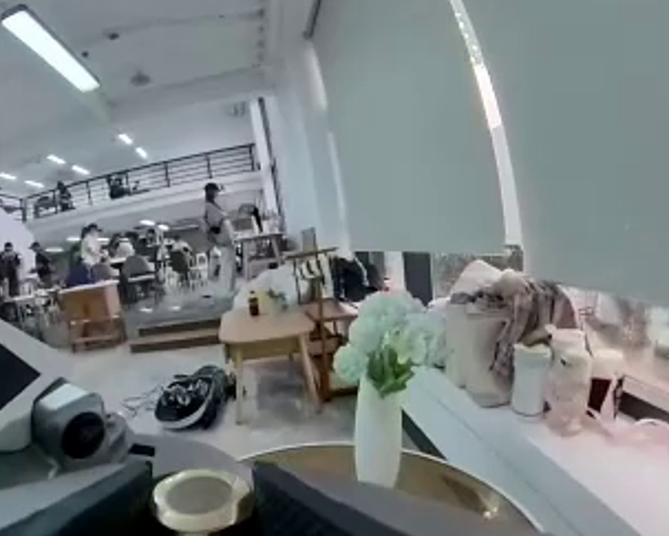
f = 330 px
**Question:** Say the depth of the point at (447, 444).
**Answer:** Approximately 111 cm.

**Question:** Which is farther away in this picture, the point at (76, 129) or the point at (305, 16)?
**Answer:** The point at (76, 129).

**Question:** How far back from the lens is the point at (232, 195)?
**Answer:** Approximately 464 cm.

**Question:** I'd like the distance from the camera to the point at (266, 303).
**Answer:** Approximately 219 cm.

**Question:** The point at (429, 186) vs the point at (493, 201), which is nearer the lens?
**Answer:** The point at (493, 201).

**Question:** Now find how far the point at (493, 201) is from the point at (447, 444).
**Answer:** Approximately 80 cm.

